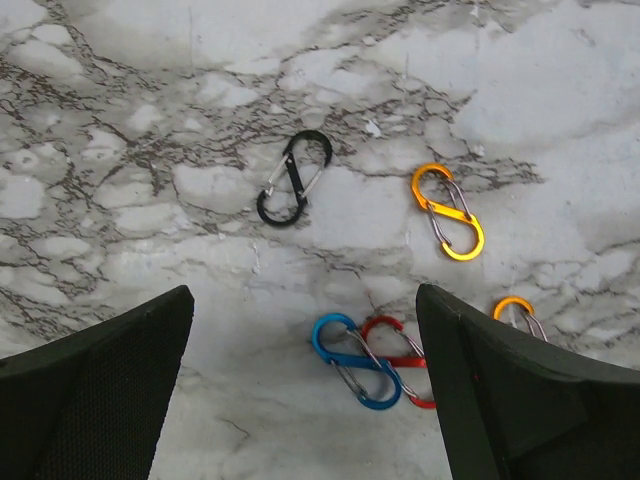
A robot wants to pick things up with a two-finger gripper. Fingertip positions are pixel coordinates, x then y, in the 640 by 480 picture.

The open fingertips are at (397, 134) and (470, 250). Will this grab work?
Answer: No

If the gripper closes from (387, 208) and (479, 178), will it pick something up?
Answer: Yes

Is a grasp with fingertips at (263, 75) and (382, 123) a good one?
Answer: No

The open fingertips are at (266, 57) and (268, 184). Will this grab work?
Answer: No

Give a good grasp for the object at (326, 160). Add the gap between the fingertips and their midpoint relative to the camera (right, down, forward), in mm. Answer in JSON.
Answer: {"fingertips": [[254, 240], [331, 119]], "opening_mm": 70, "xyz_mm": [-14, -32, 190]}

